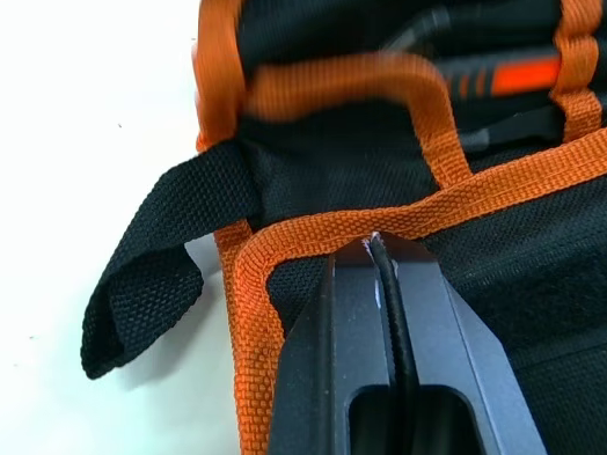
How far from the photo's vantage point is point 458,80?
4.35 inches

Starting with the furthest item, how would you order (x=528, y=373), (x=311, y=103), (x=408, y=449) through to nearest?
(x=311, y=103)
(x=528, y=373)
(x=408, y=449)

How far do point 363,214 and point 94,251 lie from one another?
66 millimetres

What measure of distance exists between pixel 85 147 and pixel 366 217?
0.08m

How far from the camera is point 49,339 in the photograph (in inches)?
4.10

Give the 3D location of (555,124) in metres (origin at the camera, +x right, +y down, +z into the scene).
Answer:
(0.068, -0.028, 0.117)

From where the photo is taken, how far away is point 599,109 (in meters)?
0.12

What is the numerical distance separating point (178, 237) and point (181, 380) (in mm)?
31

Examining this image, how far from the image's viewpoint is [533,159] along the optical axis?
0.11 m

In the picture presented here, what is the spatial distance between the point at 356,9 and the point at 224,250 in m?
0.06

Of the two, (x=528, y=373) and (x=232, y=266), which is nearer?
(x=528, y=373)

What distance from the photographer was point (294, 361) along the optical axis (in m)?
0.07

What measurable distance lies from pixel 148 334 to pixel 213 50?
0.209 ft

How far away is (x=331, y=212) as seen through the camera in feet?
0.38

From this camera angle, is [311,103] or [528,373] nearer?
[528,373]

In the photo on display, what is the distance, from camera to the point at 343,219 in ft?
0.36

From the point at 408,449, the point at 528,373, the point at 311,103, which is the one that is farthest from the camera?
the point at 311,103

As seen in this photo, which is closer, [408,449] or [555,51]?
[408,449]

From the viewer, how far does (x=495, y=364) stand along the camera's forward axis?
2.38 inches

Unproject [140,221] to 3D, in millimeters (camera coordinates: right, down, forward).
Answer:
(-36, -1, 101)

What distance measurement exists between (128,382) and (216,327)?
2.2cm

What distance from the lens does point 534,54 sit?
112 mm

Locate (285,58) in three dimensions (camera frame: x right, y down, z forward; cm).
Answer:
(-0.4, -3.8, 10.2)
